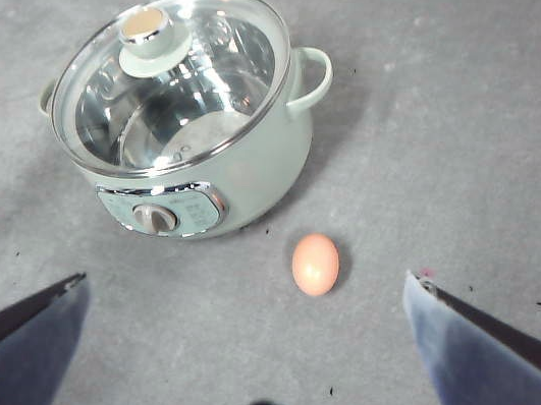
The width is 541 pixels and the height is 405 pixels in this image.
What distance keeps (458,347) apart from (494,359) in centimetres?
1.2

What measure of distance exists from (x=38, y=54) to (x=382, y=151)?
0.58 m

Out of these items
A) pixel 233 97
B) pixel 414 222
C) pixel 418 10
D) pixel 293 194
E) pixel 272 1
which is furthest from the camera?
pixel 272 1

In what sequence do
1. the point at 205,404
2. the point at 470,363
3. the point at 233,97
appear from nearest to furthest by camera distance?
the point at 470,363 < the point at 205,404 < the point at 233,97

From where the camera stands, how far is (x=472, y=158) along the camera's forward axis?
472 mm

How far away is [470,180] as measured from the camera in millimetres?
459

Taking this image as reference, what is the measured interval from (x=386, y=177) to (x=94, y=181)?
290mm

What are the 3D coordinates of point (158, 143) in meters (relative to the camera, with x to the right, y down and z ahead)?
(-0.133, -0.070, 0.540)

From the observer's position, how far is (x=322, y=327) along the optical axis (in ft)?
1.37

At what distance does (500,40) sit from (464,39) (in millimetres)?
40

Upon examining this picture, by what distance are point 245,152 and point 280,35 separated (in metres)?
0.12

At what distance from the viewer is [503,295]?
39.7 centimetres

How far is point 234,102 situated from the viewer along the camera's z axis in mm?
533

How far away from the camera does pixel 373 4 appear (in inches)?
24.68

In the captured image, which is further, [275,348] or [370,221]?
[370,221]

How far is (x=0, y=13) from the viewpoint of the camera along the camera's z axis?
0.84 m

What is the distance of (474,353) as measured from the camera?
0.339 ft

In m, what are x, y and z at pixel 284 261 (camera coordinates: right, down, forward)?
(0.014, 0.058, 0.458)

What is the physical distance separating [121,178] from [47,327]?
0.974 ft

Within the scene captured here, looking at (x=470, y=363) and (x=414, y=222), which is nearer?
(x=470, y=363)

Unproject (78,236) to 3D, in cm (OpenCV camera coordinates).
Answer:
(-22.2, 4.0, 52.8)

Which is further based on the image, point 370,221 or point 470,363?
point 370,221

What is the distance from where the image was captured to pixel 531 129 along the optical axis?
47.4cm
